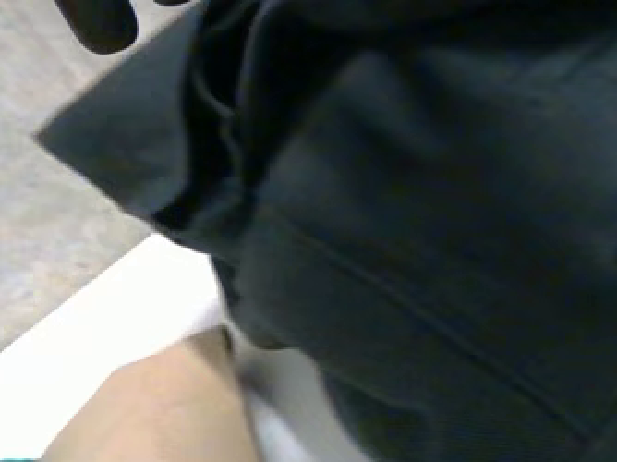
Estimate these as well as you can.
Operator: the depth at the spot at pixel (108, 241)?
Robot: 23.7 inches.
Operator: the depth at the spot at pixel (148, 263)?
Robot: 21.4 inches.
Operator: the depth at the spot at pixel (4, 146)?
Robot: 22.1 inches.
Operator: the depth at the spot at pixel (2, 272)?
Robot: 22.5 inches.
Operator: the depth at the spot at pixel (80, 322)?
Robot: 20.4 inches.
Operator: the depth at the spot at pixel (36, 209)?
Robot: 22.7 inches.
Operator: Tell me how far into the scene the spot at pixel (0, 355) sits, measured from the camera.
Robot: 22.0 inches.
